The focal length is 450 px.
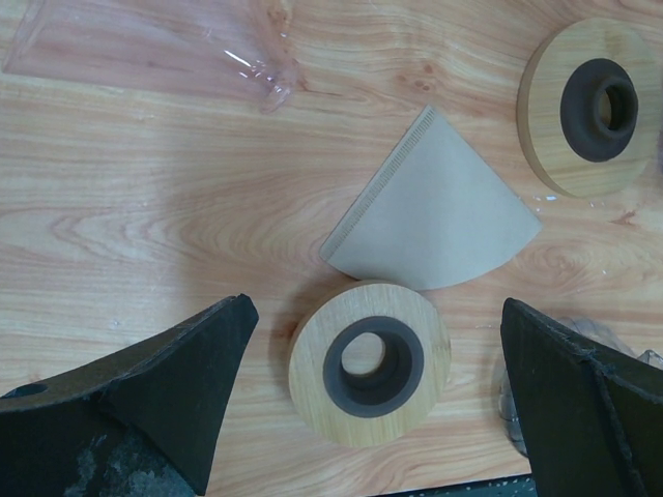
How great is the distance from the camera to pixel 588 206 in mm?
312

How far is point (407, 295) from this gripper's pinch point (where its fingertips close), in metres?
0.11

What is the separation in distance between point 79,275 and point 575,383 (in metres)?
0.23

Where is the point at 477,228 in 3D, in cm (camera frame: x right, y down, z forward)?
(9.6, -1.3, 28.9)

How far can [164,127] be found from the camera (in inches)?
9.40

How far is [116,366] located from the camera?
91 mm

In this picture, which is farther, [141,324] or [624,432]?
[141,324]

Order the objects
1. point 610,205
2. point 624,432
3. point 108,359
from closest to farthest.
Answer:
point 624,432
point 108,359
point 610,205

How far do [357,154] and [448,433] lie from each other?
201 millimetres

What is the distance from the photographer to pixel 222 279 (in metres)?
0.26

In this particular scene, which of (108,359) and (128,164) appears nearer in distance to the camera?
(108,359)

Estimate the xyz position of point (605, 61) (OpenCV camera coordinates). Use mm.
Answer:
(185, -127, 284)

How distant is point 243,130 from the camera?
9.77 inches

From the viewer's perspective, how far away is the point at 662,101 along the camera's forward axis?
31.3 cm

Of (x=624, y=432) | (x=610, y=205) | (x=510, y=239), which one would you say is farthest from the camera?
(x=610, y=205)

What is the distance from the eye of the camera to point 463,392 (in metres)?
0.30

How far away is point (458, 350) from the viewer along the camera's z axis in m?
0.30

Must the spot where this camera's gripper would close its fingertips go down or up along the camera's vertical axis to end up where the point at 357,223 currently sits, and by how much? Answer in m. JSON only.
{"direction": "up", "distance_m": 0.034}

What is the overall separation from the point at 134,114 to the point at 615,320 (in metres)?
0.36

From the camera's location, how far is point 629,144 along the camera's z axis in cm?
29.8

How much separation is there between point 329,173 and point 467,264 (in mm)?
110

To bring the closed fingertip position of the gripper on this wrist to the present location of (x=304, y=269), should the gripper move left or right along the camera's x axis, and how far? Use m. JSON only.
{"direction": "left", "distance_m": 0.029}

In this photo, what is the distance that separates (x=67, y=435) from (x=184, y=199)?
192mm

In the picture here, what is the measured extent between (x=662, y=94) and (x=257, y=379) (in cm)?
35.3

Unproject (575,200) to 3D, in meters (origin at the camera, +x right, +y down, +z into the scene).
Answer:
(0.177, -0.035, 0.309)

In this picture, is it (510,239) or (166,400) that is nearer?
(166,400)

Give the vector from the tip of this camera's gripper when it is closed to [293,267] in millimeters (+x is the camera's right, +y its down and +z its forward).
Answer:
(-35, -8, 116)
